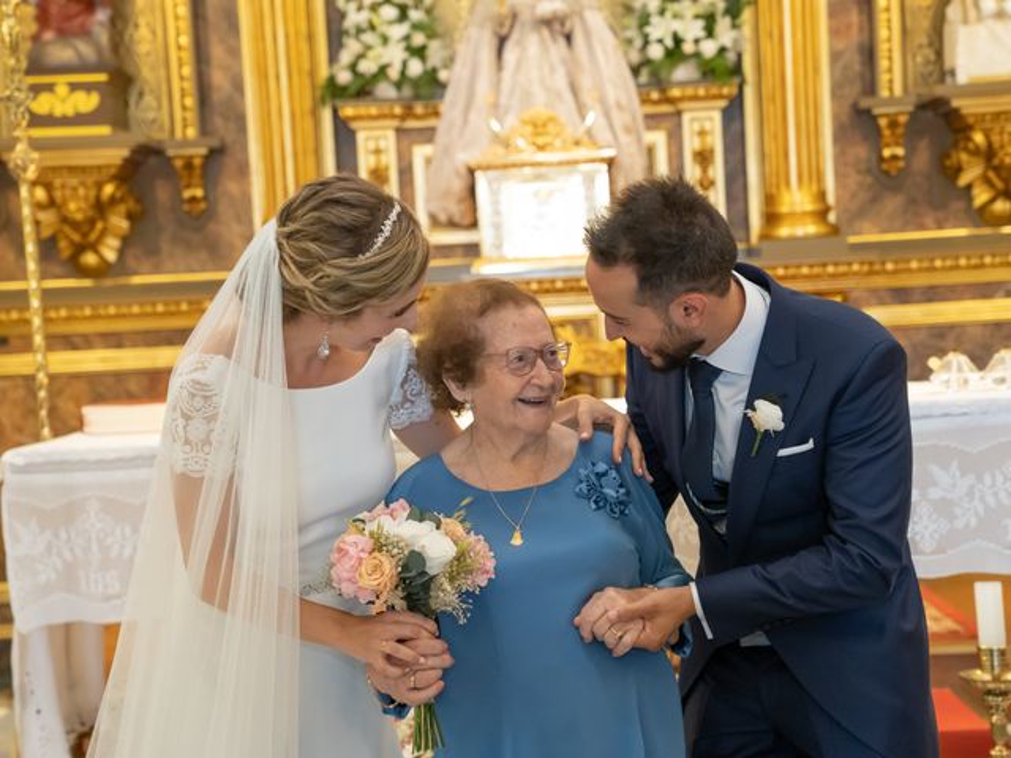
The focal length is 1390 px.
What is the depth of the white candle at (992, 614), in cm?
372.1
